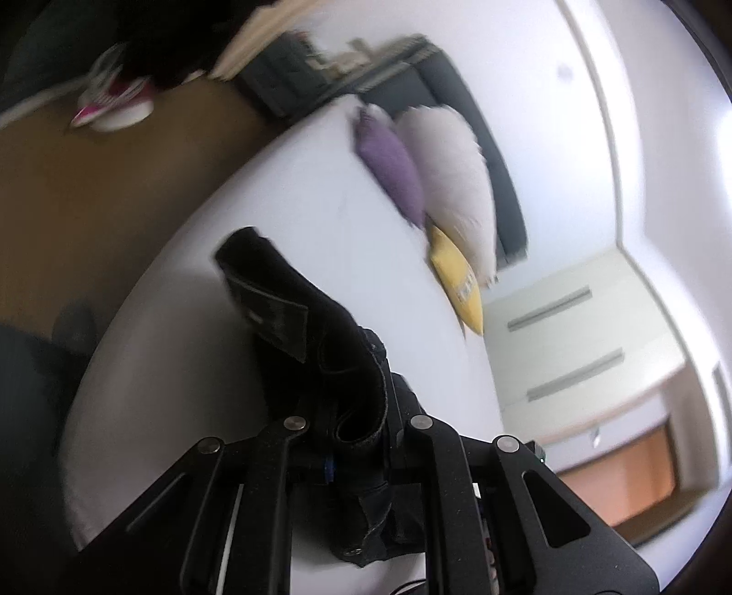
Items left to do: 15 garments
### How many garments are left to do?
15 garments

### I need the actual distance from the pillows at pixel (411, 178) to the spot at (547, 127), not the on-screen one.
5.6 feet.

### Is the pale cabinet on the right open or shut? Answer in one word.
Shut

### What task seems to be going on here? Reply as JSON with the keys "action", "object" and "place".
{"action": "handling", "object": "dark garment", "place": "bed"}

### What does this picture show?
A gripper holds a piece of dark clothing over a white bed with purple, pale and yellow pillows at its head.

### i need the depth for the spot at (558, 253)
8.2 feet.

